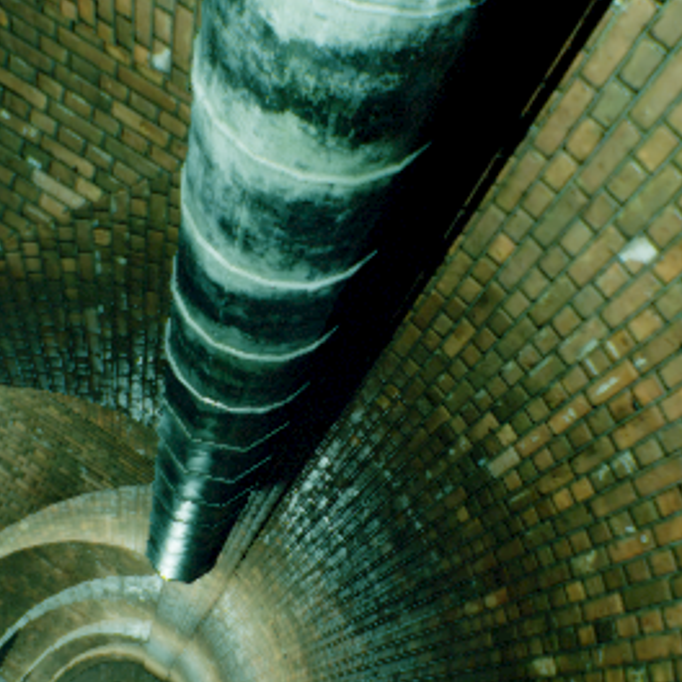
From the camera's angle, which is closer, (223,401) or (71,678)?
(223,401)

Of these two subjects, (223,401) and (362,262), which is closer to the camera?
(362,262)

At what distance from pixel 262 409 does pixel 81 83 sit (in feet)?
5.60

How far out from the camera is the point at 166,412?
3861 mm

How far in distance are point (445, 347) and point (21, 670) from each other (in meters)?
16.8

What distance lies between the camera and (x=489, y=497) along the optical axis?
13.4ft

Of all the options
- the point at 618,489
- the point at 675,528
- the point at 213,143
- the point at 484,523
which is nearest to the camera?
the point at 213,143

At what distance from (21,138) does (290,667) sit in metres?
7.10

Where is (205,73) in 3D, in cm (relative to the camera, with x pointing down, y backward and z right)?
(-61, -198, -32)

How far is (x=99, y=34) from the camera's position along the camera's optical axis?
3.54m

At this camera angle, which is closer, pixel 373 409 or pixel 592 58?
pixel 592 58

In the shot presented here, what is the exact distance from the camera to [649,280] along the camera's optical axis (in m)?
2.75

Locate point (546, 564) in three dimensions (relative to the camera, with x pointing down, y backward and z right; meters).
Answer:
(1.03, -3.73, 0.92)

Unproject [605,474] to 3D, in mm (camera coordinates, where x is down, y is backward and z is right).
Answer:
(530, -3226, 1017)

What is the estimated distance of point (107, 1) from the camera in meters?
3.37

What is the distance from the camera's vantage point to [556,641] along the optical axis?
366 cm

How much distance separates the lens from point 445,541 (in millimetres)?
4662

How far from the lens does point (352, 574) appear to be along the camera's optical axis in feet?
20.7

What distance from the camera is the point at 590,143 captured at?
8.81 feet

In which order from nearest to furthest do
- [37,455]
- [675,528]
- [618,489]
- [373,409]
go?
[675,528], [618,489], [373,409], [37,455]

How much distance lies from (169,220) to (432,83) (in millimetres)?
2549

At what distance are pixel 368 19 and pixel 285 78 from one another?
0.24m

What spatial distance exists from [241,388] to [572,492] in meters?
1.45
